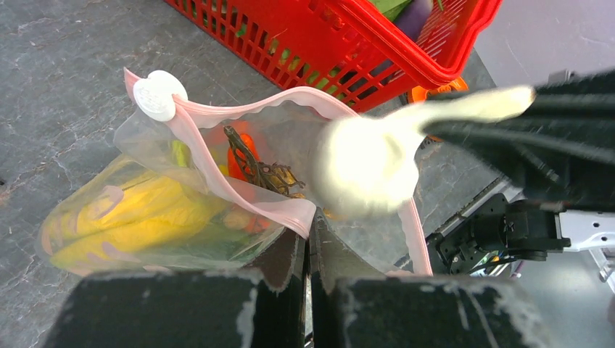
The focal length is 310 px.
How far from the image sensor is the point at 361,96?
1.296ft

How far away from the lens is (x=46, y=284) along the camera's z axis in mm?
335

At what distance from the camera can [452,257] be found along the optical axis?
1.730 feet

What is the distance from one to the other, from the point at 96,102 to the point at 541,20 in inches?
30.48

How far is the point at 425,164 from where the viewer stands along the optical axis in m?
0.562

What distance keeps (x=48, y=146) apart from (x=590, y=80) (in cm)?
48.4

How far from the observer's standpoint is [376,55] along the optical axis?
0.311 metres

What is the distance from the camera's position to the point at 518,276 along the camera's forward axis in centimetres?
57.8

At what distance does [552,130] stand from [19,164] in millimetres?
483

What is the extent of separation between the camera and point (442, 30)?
361 millimetres

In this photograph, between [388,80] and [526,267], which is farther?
[526,267]

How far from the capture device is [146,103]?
106 mm

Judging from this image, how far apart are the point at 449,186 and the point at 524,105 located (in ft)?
1.555

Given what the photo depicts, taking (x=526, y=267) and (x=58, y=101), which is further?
(x=526, y=267)

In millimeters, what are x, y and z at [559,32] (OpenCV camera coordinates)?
(468, -271, 588)

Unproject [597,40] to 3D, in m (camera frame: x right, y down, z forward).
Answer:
(0.506, -0.239, 0.552)

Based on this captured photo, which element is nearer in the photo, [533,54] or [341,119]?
[341,119]
